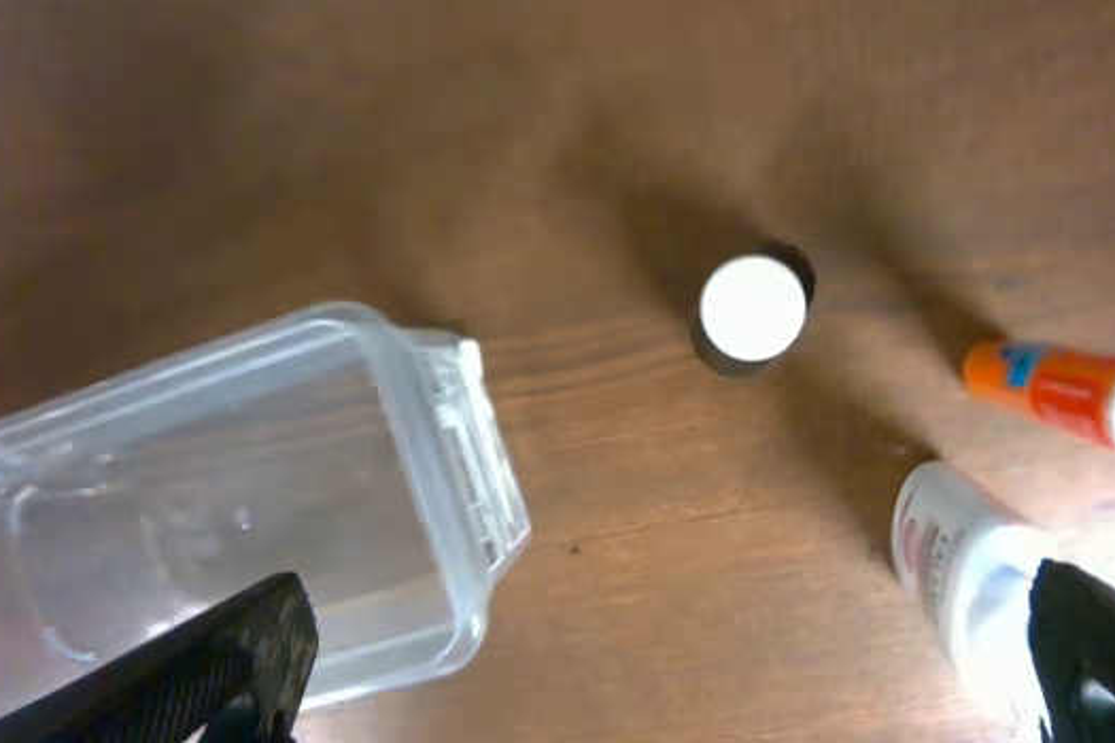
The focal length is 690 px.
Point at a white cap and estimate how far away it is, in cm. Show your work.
Position in the image: (755, 306)
Edge pixels: (715, 345), (790, 270)
Apparent size = sqrt((790 - 715)**2 + (345 - 270)**2) = 106 px
Actual size ~ 3.0 cm
Depth = focal length * actual size / apparent size = 690 * 3.0 / 106 = 19.5 cm
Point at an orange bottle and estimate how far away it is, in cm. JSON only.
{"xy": [1054, 389], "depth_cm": 20.7}
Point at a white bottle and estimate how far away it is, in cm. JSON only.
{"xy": [967, 574], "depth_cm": 21.2}
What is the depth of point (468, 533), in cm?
23.8
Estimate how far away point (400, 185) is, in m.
0.33
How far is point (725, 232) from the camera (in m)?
0.31
